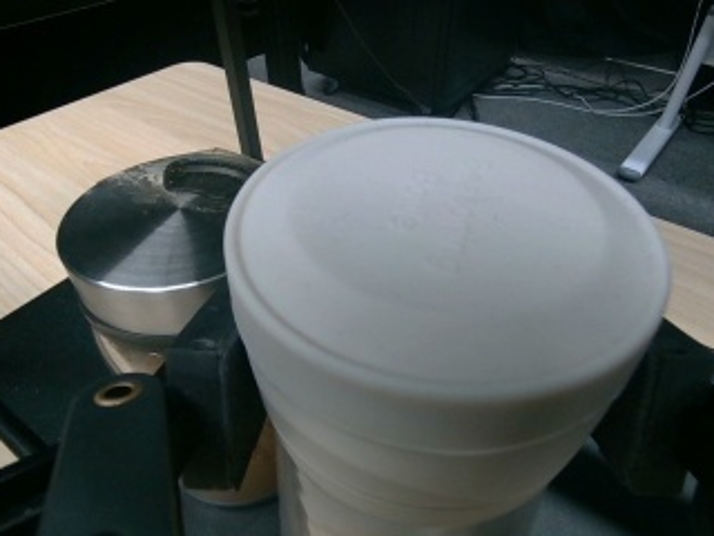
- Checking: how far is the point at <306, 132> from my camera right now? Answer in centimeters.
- 47.7 centimeters or so.
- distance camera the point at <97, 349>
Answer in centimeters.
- Maybe 26.1 centimeters.
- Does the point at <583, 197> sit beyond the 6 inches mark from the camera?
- No.
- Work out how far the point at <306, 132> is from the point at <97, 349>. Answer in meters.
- About 0.292 meters apart.
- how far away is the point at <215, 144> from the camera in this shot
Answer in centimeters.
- Estimated at 46.0 centimeters.
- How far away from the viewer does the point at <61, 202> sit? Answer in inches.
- The camera is 15.2 inches from the point at <61, 202>.
